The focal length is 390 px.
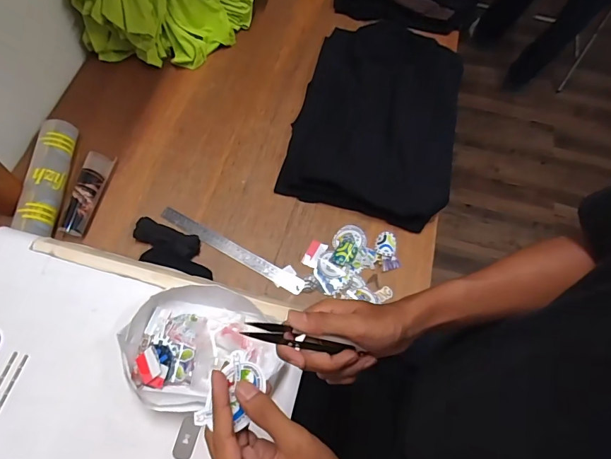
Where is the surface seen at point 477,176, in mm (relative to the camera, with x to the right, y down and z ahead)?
(792, -242, 1808)

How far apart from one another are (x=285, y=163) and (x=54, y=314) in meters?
0.526

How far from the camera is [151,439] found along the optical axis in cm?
49.5

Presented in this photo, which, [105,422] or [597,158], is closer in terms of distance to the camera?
[105,422]

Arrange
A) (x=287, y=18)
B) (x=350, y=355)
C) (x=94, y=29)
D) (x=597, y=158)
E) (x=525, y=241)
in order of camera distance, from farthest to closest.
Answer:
(x=597, y=158), (x=525, y=241), (x=287, y=18), (x=94, y=29), (x=350, y=355)

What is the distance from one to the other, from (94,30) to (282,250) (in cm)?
68.1

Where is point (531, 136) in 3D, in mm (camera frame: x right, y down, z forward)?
(1126, -459, 1962)

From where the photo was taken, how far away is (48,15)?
890 millimetres

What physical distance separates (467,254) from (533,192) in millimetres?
482

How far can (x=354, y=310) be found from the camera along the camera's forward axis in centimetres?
36.8

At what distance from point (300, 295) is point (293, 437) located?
453 millimetres

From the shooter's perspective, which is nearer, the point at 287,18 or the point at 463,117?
the point at 287,18

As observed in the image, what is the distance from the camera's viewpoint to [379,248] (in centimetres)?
78.5

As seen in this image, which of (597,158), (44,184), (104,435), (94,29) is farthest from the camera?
(597,158)

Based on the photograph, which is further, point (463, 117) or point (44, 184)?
point (463, 117)

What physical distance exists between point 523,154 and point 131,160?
70.45 inches

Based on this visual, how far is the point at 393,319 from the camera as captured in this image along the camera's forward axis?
37.1 cm

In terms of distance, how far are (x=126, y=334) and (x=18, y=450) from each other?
0.190 m

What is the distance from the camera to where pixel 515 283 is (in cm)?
41.4

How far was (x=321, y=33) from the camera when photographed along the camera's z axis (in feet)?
3.444

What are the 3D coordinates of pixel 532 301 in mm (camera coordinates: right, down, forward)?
(241, 77, 413)

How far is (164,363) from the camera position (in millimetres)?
509

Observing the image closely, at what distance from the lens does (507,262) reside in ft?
1.369
